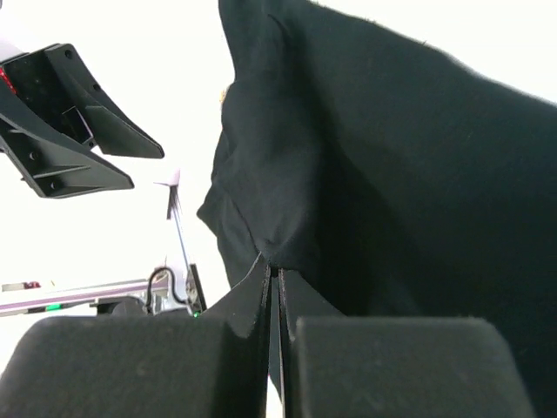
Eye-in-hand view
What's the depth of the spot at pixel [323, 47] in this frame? The distance from the camera to the spot at pixel [323, 47] is 0.198m.
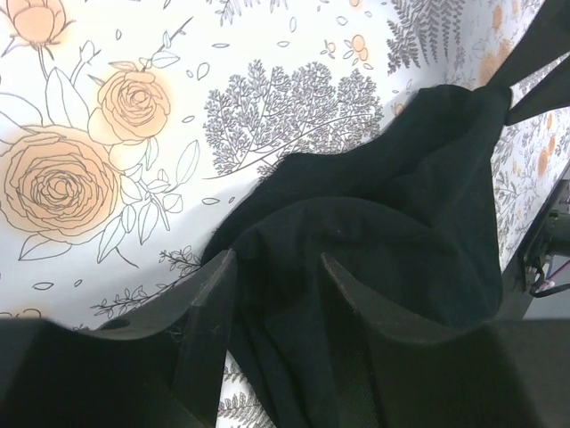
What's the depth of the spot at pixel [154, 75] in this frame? The distance from the camera to the spot at pixel [154, 75] is 0.138m.
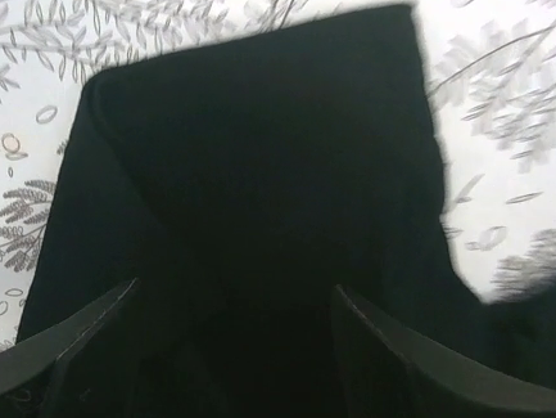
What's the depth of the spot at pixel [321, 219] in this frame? The distance from the camera to the spot at pixel [321, 219] is 0.163m.
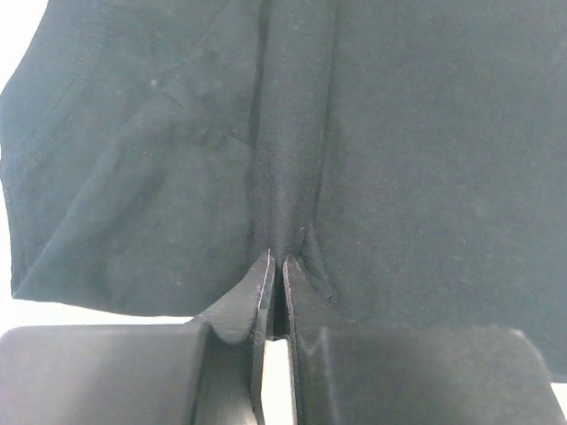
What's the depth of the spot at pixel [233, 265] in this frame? The distance from the camera to the spot at pixel [233, 265] is 0.147m.
